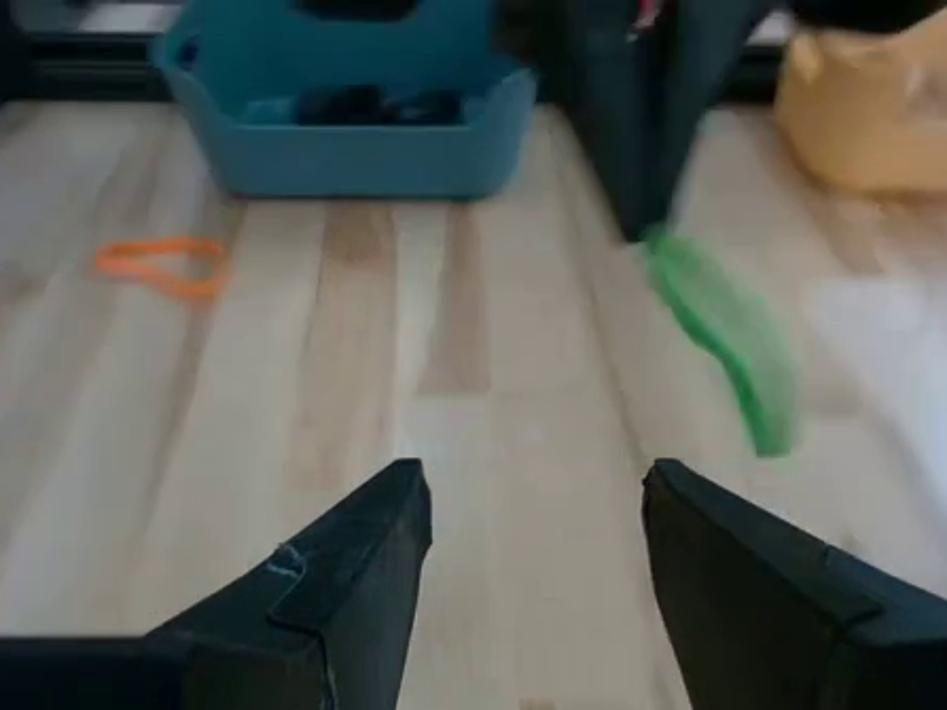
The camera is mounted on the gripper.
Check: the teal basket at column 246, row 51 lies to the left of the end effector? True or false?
true

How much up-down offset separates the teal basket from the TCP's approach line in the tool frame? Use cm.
up: 10cm

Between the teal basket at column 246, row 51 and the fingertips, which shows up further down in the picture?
the fingertips

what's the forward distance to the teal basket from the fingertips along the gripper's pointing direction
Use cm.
39cm

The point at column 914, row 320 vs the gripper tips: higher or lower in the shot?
higher

